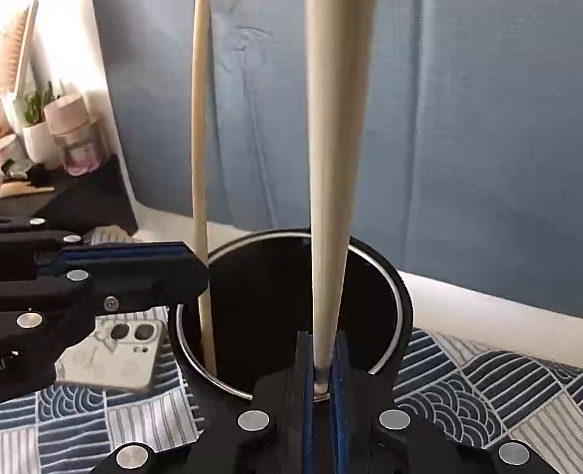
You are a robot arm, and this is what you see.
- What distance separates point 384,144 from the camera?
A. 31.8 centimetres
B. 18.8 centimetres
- A
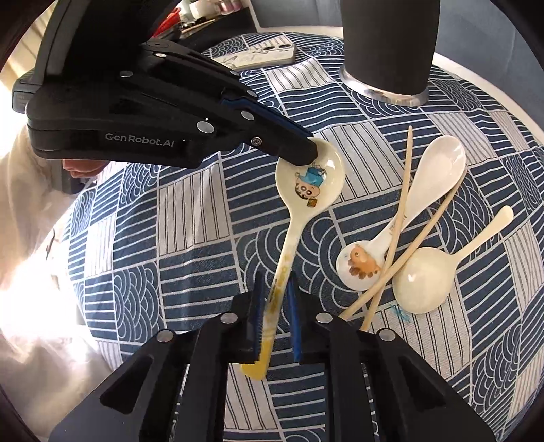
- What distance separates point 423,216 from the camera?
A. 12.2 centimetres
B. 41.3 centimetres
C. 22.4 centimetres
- A
